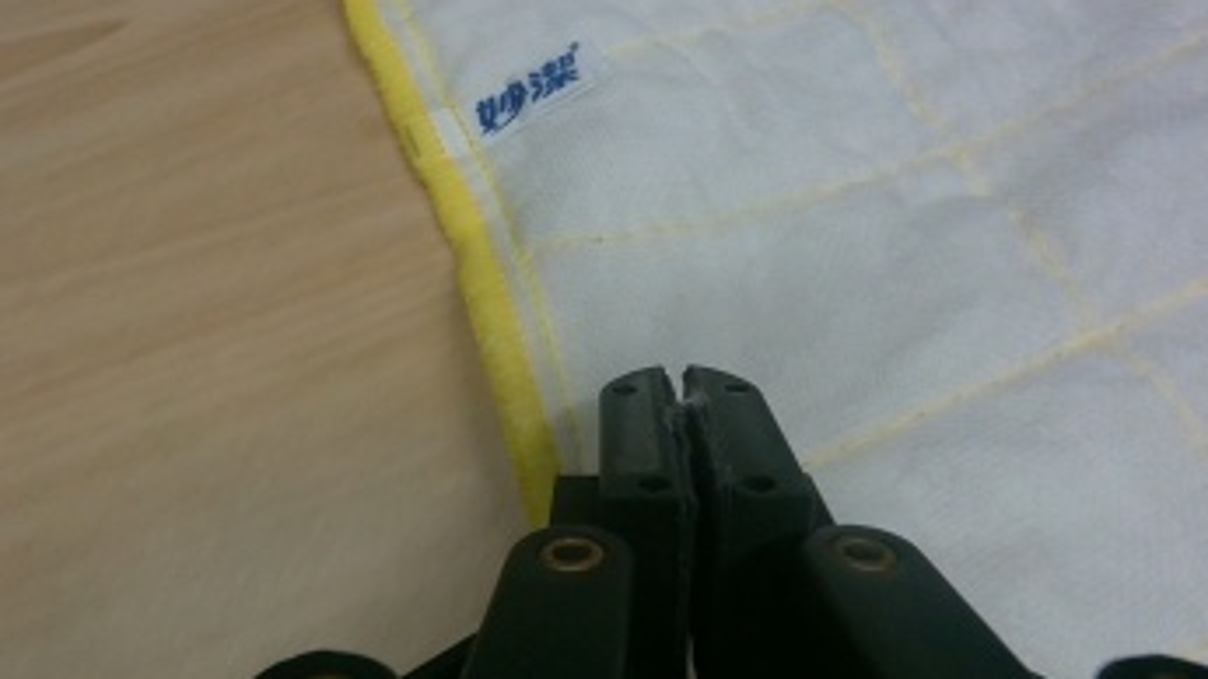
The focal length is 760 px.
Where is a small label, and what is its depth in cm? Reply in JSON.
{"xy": [568, 71], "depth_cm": 15.1}
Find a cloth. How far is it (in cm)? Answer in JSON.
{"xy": [961, 208], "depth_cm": 13.9}
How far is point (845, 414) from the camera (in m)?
0.117
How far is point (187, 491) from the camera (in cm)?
11.3
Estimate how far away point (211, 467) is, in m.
0.115
